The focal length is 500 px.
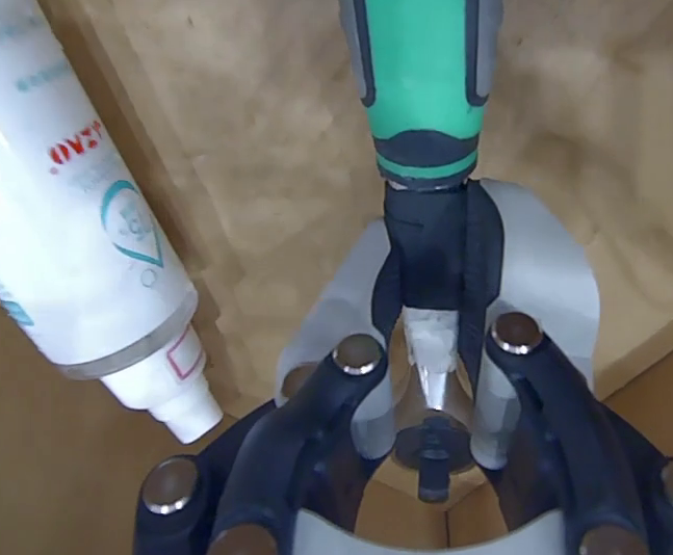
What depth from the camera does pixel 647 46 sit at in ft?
0.355

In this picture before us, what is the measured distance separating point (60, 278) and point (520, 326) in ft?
0.350

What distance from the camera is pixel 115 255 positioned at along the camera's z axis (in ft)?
0.441

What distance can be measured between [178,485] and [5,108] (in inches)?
3.39

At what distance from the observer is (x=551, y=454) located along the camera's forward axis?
67 mm

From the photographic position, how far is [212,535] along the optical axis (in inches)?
2.77

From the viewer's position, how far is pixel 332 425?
3.14 inches

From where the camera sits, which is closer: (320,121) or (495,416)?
(495,416)

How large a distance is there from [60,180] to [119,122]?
0.096 feet

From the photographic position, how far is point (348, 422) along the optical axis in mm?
83

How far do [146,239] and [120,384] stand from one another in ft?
0.144

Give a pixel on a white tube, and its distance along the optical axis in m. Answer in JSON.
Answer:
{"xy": [9, 156], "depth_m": 0.117}

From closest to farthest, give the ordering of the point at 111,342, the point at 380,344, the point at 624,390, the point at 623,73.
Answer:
the point at 380,344, the point at 623,73, the point at 111,342, the point at 624,390

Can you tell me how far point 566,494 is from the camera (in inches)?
2.45

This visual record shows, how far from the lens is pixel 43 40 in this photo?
11.9cm

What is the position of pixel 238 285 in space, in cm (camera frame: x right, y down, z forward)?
(-3.1, 0.3, 17.3)

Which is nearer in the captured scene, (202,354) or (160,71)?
(160,71)

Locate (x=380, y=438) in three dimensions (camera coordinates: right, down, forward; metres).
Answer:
(0.007, 0.028, 0.092)
